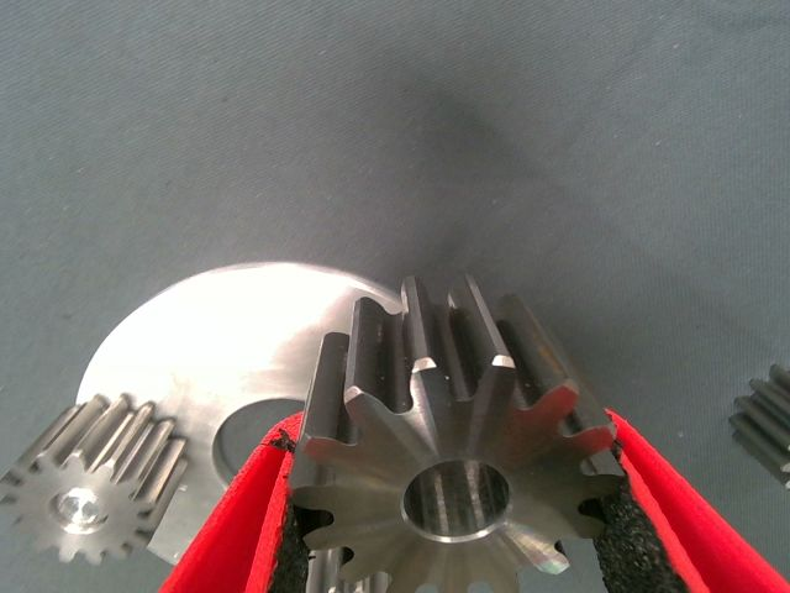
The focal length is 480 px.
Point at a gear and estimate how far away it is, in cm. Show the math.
Pixel: (89, 491)
Edge pixels: (47, 430), (153, 529)
Apparent size = √((153 − 47)² + (529 − 430)²) = 145 px
True size ≈ 4.1 cm
Distance = focal length × true size ÷ apparent size = 480 × 4.1 ÷ 145 = 13.6 cm
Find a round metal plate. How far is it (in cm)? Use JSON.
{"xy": [228, 340], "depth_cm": 14.1}
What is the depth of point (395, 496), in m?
0.071
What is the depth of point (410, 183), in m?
0.135
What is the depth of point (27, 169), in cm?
12.6
